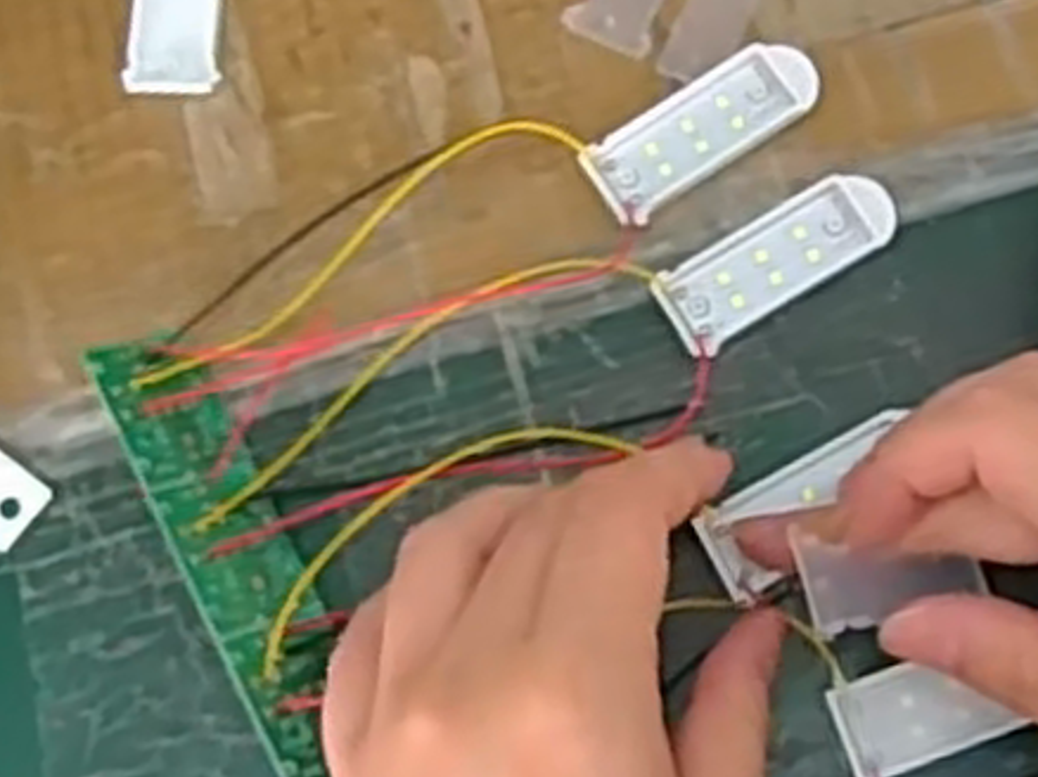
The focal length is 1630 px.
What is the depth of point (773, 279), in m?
0.37
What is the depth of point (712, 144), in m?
0.38
